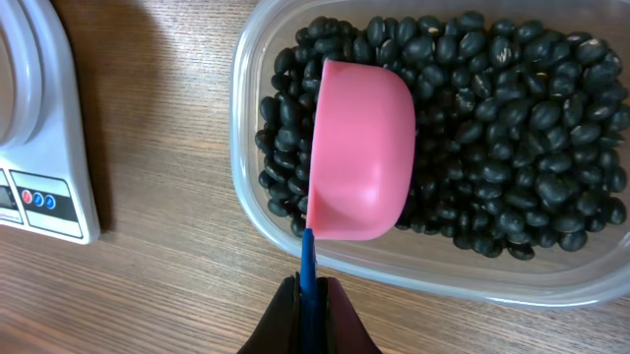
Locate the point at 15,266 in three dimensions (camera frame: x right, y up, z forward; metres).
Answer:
(-0.317, -0.097, 0.339)

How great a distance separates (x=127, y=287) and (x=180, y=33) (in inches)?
9.00

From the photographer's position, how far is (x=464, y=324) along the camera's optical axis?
20.2 cm

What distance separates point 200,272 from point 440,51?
23.3 centimetres

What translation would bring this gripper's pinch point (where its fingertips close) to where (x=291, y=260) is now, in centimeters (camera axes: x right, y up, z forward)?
(-1.4, -2.5, 13.5)

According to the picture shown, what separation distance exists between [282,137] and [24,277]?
1.246 feet

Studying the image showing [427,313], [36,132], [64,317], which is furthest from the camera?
[64,317]

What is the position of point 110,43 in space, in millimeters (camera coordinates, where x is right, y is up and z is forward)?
(-147, 97, 232)

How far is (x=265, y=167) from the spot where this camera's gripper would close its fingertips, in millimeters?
65

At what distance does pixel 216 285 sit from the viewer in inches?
10.15

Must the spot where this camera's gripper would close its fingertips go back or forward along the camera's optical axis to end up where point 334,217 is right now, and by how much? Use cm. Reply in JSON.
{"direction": "forward", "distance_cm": 2.0}

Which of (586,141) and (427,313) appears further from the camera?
(427,313)

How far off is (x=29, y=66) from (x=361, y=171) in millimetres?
243

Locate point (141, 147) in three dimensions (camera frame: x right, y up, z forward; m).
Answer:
(-0.132, 0.023, 0.247)

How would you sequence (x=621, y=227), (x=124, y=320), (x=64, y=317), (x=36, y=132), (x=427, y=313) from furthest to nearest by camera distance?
(x=64, y=317) → (x=124, y=320) → (x=36, y=132) → (x=427, y=313) → (x=621, y=227)

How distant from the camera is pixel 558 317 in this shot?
18.3 cm

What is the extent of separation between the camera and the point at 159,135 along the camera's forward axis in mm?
238

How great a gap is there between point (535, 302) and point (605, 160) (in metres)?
0.058

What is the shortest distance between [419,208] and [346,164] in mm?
47

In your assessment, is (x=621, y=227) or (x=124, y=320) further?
(x=124, y=320)

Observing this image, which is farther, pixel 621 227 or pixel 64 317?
pixel 64 317

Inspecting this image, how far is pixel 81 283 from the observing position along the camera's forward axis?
312 mm

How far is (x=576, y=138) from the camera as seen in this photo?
11.6cm

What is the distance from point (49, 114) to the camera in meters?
0.235

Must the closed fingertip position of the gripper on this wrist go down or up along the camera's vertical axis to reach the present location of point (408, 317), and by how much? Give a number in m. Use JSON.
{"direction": "down", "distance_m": 0.060}

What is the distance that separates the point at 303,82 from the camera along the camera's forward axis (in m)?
0.139

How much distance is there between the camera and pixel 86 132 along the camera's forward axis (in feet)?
0.853
